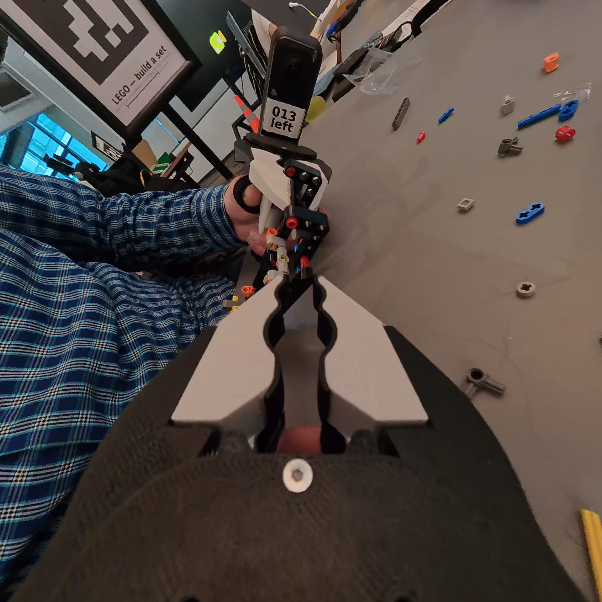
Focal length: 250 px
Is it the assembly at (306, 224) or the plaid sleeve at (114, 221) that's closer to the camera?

the assembly

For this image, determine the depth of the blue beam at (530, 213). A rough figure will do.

~16 cm

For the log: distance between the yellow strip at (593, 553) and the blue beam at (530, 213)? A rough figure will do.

~16 cm

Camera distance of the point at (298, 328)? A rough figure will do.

~23 cm

